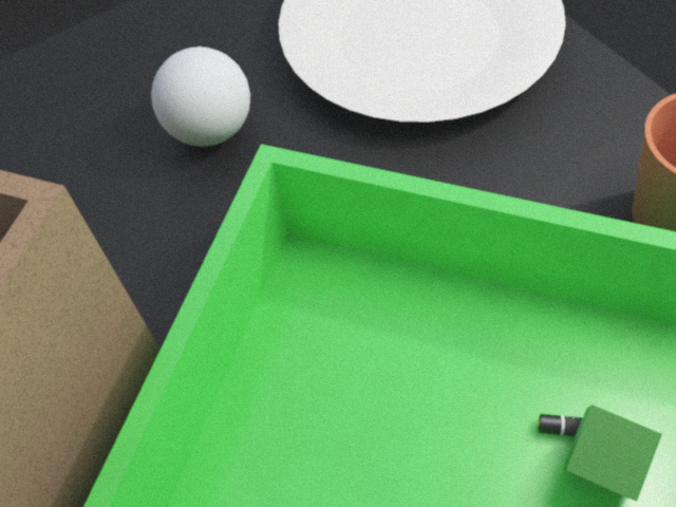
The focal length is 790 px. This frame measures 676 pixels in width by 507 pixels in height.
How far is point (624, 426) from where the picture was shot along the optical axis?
38.3cm

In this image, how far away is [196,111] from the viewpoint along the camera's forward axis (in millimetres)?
512

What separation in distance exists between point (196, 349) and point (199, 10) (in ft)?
1.129

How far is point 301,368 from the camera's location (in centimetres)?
45.9

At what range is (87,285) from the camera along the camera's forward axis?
365 millimetres

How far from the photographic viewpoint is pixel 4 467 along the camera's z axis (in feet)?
1.103

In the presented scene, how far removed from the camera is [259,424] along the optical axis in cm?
44.2

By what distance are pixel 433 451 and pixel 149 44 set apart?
392 mm

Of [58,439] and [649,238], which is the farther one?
[649,238]

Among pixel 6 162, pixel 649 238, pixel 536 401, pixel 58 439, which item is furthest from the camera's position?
pixel 6 162

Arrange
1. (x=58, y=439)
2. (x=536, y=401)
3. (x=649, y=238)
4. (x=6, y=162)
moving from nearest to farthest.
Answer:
(x=58, y=439) → (x=649, y=238) → (x=536, y=401) → (x=6, y=162)

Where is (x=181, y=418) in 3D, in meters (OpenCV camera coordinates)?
(-0.082, 0.086, 0.409)

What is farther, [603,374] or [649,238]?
[603,374]

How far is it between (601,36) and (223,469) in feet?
4.553

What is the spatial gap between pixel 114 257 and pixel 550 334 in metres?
0.280

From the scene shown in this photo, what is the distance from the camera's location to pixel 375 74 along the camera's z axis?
58.3 cm

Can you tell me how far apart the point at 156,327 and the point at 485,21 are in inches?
13.37

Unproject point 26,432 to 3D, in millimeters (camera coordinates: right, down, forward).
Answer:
(-137, 79, 346)

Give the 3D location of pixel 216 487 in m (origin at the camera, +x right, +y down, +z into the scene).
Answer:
(-0.066, 0.126, 0.424)

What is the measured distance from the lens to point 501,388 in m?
0.444

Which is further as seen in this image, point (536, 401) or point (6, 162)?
point (6, 162)

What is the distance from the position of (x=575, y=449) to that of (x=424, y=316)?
0.123 metres

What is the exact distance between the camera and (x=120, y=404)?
427 mm
